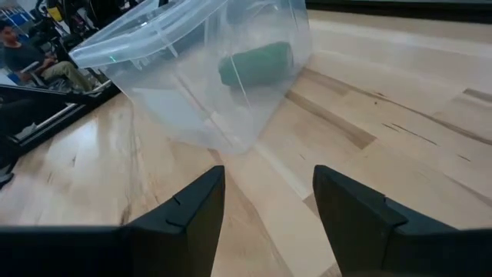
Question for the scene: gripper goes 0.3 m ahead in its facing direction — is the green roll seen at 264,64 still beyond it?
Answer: No.
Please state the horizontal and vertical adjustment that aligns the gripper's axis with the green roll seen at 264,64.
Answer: Right 0.010 m and up 0.035 m.
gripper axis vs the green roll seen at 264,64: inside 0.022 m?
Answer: No.
